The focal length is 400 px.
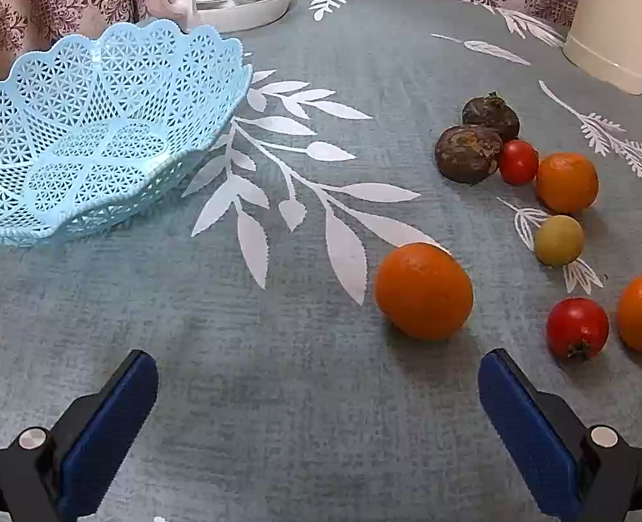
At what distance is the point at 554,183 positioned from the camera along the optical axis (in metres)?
0.193

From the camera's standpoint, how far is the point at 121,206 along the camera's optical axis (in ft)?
0.481

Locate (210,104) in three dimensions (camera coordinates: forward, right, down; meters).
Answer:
(0.231, -0.070, -0.098)

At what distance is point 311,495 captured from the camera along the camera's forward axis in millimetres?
116

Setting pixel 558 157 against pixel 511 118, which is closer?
pixel 558 157

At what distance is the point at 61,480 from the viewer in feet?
0.187

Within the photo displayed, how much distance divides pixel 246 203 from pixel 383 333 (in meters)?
0.100

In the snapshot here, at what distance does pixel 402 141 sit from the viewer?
24.5cm

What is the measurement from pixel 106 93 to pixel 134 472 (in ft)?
0.869

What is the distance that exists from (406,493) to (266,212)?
146 mm

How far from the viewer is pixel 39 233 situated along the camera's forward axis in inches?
5.04

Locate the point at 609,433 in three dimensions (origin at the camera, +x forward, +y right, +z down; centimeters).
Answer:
(6.4, 6.2, 3.8)

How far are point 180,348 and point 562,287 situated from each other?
0.179 meters

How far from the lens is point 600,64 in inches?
13.72

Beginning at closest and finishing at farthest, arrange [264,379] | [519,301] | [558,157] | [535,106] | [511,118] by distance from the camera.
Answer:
[264,379], [519,301], [558,157], [511,118], [535,106]

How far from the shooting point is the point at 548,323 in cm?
14.9

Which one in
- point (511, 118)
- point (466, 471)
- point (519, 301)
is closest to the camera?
point (466, 471)

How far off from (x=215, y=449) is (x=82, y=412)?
0.061 metres

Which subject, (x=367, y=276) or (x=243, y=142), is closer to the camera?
(x=367, y=276)

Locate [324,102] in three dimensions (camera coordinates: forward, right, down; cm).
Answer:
(27.3, 0.3, -11.5)

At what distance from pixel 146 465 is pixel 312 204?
0.147 m

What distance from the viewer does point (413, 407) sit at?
13.7 cm

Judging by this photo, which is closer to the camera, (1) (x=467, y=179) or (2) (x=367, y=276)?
(2) (x=367, y=276)
